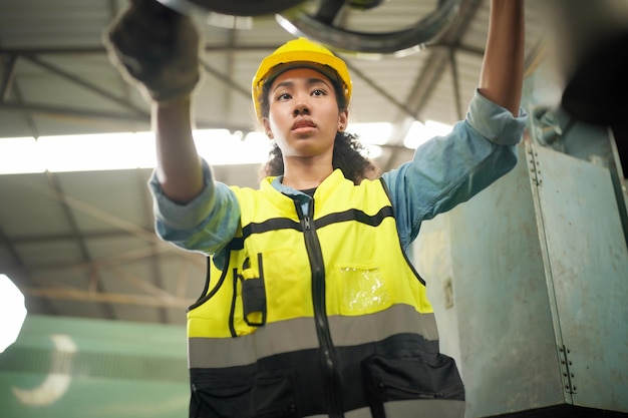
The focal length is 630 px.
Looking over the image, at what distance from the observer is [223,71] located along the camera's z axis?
550 centimetres

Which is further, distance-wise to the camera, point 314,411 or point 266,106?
point 266,106

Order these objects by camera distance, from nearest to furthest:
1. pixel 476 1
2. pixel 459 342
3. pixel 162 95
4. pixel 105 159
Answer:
pixel 162 95 < pixel 459 342 < pixel 476 1 < pixel 105 159

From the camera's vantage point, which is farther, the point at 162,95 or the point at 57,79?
the point at 57,79

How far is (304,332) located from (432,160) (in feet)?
1.43

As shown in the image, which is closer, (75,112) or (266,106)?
(266,106)

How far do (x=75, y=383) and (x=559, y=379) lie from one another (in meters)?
2.48

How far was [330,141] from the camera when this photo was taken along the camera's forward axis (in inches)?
56.7

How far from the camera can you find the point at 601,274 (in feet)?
6.21

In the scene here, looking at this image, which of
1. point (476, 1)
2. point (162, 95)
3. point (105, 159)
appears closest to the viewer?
point (162, 95)

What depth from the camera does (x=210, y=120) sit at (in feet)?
19.4

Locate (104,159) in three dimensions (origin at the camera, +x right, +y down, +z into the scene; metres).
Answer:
(-1.98, -0.47, 6.00)

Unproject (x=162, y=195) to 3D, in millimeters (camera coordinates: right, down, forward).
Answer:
(-254, -22, 1059)

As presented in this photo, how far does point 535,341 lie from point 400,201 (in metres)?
0.73

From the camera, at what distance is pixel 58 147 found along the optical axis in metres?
6.01

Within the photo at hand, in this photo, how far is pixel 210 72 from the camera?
215 inches

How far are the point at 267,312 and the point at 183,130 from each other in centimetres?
36

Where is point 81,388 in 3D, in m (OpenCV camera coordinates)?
(-1.18, 0.91, 3.22)

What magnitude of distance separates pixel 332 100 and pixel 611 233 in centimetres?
111

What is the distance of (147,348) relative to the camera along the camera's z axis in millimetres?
3611

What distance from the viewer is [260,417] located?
1042 millimetres

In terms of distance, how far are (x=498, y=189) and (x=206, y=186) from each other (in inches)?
47.6

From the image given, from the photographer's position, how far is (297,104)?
1.38m
